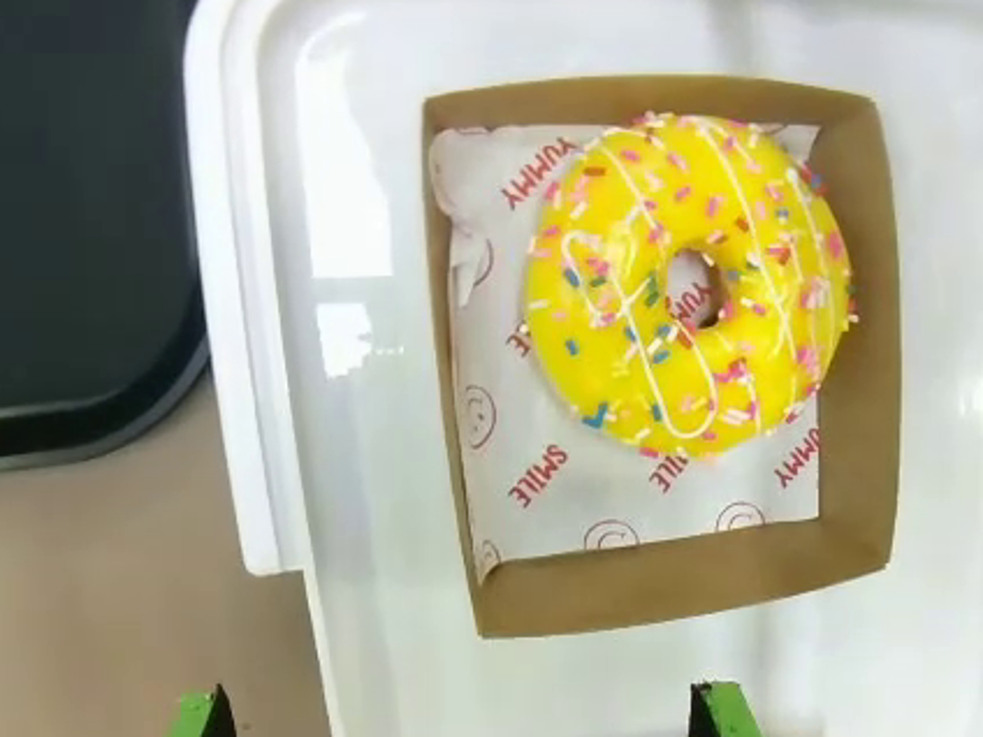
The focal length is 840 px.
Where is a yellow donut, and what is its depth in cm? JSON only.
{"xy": [666, 186], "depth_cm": 19.8}
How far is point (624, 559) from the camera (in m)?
0.249
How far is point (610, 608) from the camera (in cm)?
23.3
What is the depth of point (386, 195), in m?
0.225
